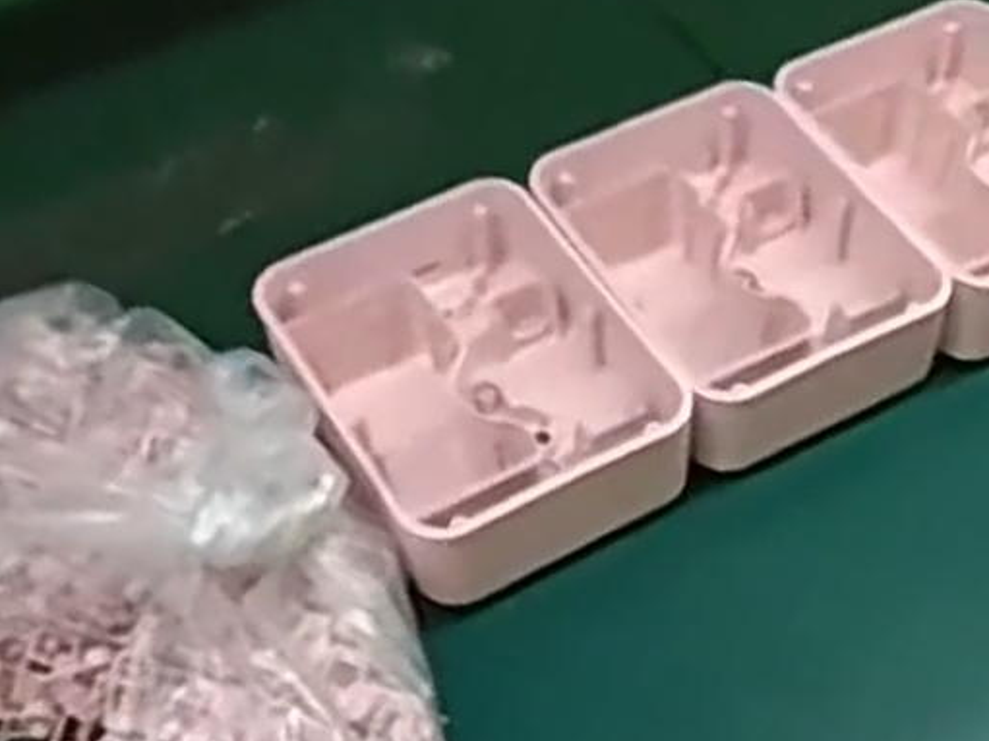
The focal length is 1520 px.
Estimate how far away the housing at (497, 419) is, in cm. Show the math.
Edges: (379, 219), (580, 551)
True span ≈ 12.8 cm
Apparent span = sqrt((580 - 379)^2 + (551 - 219)^2) = 388 px
Depth = focal length * true span / apparent span = 1520 * 12.8 / 388 = 50.1 cm
